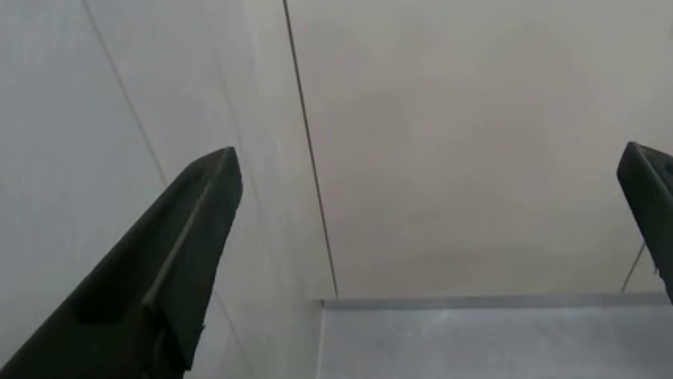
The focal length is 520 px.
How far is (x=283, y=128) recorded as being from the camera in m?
0.54

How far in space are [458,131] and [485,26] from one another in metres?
0.12

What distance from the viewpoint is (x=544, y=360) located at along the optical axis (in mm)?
723

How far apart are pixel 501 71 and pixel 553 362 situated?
0.48 metres

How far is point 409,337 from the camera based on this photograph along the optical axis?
765mm

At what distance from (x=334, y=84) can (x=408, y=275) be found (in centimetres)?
31.5

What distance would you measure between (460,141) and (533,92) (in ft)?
0.29

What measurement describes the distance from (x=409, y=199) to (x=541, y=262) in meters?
0.21

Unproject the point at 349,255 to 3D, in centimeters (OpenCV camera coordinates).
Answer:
(2.0, 8.4, 66.7)

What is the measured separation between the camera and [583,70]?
0.44 metres

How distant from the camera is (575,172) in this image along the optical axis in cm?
52.7

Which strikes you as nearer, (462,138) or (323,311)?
(462,138)

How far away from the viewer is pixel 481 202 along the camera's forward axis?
0.58 metres

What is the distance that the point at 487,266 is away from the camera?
66.5 cm

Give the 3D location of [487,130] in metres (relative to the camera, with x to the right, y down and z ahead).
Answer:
(0.153, -0.059, 0.502)

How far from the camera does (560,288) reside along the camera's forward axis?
26.85 inches

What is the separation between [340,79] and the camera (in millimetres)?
482

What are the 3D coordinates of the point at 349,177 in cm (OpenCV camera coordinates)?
(1.7, -1.3, 56.9)

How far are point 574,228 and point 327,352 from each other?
1.283 ft
